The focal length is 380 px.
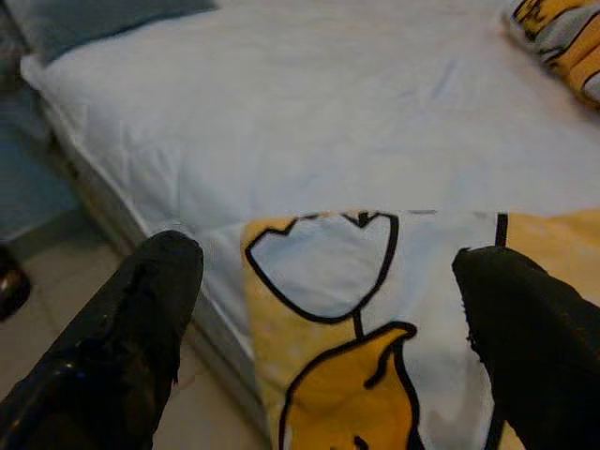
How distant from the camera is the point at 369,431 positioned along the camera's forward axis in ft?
0.69

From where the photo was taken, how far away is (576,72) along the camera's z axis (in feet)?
1.18

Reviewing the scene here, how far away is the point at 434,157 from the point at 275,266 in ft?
0.59

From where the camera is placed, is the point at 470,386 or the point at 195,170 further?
the point at 195,170

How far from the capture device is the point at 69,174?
85.0 cm

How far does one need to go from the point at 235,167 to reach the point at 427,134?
7.66 inches

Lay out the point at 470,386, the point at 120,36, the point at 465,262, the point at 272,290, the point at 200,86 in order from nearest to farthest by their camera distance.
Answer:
the point at 465,262
the point at 470,386
the point at 272,290
the point at 200,86
the point at 120,36

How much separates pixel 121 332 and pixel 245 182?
0.31 meters

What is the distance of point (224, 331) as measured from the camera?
1.090ft

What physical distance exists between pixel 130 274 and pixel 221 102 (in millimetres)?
462

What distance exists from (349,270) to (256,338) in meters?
0.09

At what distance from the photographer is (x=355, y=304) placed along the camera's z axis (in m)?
0.24

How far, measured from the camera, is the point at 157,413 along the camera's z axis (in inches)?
2.77

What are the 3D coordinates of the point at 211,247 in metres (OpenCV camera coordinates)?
(-0.077, 0.023, 0.339)

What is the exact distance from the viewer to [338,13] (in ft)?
2.54

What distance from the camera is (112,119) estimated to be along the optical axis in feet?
1.77

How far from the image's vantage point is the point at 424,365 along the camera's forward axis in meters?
0.20

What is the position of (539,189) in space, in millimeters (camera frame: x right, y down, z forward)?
(186, -25, 290)

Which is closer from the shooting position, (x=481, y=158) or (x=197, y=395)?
(x=481, y=158)

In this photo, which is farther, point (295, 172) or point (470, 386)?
point (295, 172)

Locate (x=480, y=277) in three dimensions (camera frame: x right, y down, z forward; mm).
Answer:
(44, 13, 92)

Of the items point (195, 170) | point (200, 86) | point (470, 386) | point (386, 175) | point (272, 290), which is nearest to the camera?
point (470, 386)

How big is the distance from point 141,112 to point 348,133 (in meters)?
0.30
